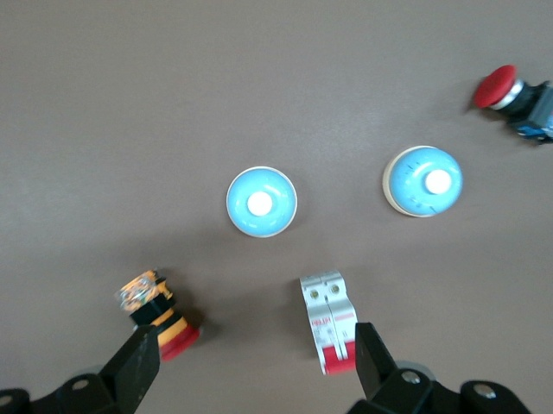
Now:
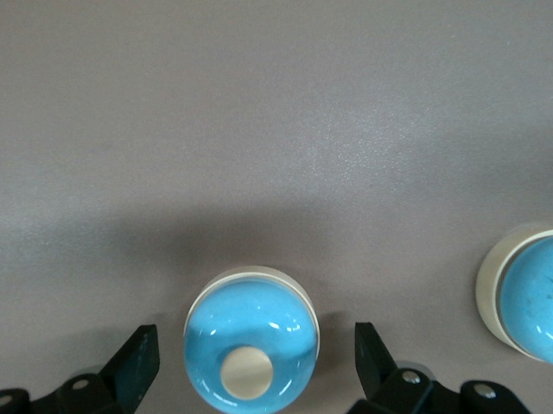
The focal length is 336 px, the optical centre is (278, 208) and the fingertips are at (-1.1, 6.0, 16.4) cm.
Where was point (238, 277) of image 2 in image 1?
[255, 168]
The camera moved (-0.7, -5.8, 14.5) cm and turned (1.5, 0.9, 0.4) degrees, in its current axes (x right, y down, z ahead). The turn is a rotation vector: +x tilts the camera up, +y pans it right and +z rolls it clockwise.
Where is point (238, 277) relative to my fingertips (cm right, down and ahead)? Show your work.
In image 1: (255, 168)
Lens distortion: small
Without the rotation = (255, 168) rotated by (-1.5, -0.9, -0.4) degrees = (250, 177)
Parallax in y = 177 - 277 = -100 px
Pixels from centre = 177 - 208 = -31 px
Depth = (focal length * move down - pixels from centre * move ahead) / parallax = (336 * (-5.8) - (-31) * 14.5) / (-100) = (-1948.8 - (-449.5)) / (-100) = -1499.3 / (-100) = 15.0 cm
Right of the camera = (x - centre x) * depth / focal length = (238 - 278) * 15.0 / 336 = -1.8 cm
Down from the camera = (y - centre y) * depth / focal length = (277 - 208) * 15.0 / 336 = 3.1 cm
From the fingertips = (right, down, depth) - fingertips = (-1.8, 3.1, 15.0) - (-1.1, 6.0, 16.4) = (-0.7, -2.9, -1.4) cm
Between the fingers? no
